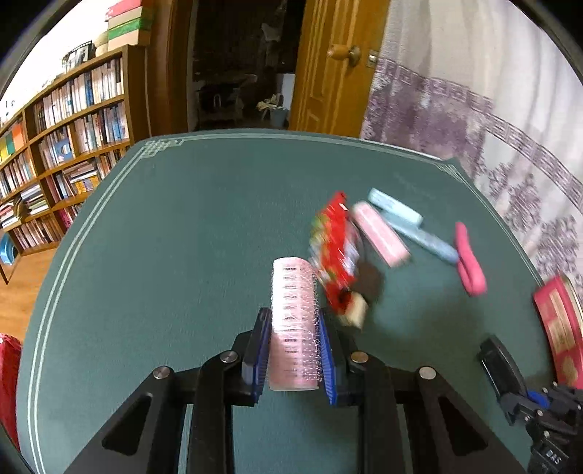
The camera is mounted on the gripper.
Operator: Work out how far the point at 187,378 is from the point at 237,392. [centimetres] Number only.
Robot: 2.2
Operator: Does the camera see the point at 237,392 from a shorter distance than the point at 447,142? True or false?
Robot: True
Operator: Who's closer to the camera, the point at 187,378 or the point at 304,159?
Robot: point at 187,378
Operator: between the point at 259,143 and the point at 220,112 which is further from camera
Robot: point at 220,112
Operator: What's the range from the camera to the point at 246,92, in centimetres? Number only.
Robot: 246.9
Operator: Distance of the point at 259,143 relative to the point at 220,112, in centimetres? Number only.
Robot: 286.7
